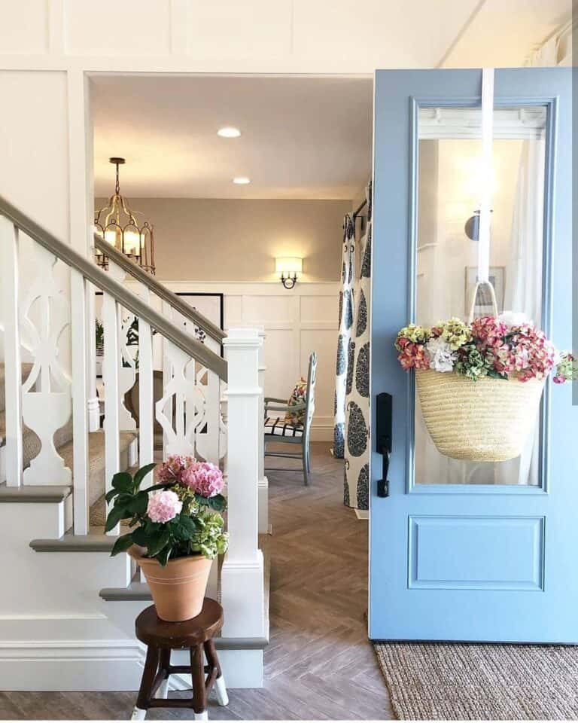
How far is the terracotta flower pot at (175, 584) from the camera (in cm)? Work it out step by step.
Edge pixels: (134, 560), (212, 560)
True span: about 24.0 cm
Span in the image = 212 - 134 = 78 px
Focal length: about 600 px
Depth = focal length * true span / span in the image = 600 * 24.0 / 78 = 184.6 cm
